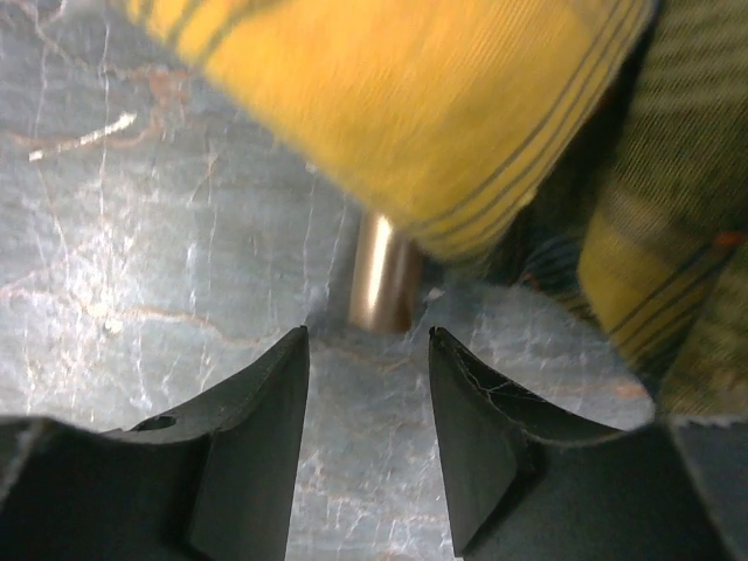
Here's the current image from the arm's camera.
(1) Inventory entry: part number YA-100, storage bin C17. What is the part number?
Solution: The part number is YA-100.
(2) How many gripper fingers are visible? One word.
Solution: Two
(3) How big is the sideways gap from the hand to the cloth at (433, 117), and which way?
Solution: 0.9 cm to the right
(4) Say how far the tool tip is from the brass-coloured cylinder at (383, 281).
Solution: 2.6 cm
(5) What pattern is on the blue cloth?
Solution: The cloth isn't blue; it's mainly yellow, with dark stripes.
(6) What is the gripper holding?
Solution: The gripper isn't holding anything; its jaws are open and empty.
